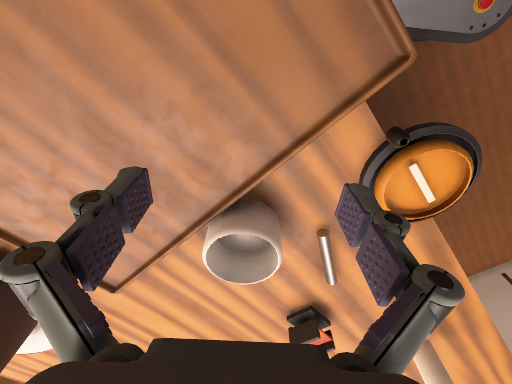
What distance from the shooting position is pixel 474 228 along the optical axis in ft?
4.225

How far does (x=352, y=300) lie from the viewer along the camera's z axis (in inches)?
16.11

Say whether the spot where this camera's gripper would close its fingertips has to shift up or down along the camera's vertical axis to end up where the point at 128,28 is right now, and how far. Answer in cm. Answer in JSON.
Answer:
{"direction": "up", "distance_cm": 12.8}

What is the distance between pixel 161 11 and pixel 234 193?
170 millimetres

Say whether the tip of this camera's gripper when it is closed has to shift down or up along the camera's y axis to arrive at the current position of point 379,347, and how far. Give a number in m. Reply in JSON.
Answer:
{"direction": "down", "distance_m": 0.043}

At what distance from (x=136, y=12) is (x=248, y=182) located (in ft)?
0.556

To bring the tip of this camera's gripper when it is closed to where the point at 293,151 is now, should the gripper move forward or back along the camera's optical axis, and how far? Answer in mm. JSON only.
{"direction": "forward", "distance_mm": 95}

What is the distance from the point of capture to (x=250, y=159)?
0.253 metres

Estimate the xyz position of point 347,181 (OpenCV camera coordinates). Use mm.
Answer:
(106, -12, 285)

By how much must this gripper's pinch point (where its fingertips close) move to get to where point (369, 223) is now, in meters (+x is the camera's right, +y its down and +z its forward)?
(0.059, 0.015, -0.023)

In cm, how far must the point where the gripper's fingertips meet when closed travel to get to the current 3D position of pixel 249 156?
11.7

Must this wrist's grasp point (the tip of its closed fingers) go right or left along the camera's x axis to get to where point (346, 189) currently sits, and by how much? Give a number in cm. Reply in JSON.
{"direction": "right", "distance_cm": 5.4}

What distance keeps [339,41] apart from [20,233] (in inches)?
17.24

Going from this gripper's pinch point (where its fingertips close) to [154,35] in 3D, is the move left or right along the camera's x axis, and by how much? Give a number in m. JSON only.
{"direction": "left", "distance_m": 0.075}

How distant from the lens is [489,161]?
3.537ft

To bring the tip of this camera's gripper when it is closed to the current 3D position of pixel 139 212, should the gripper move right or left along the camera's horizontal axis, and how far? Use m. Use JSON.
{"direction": "left", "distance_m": 0.054}

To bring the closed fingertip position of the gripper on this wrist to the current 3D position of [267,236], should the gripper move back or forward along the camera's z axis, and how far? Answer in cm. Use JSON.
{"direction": "forward", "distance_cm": 12.0}

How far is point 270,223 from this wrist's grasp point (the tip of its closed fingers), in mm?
146

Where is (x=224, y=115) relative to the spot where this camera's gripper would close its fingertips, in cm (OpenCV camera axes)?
(-2.4, -7.1, 8.9)

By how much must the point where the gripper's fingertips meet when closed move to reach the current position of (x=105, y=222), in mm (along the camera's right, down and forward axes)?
(-53, 12, -44)
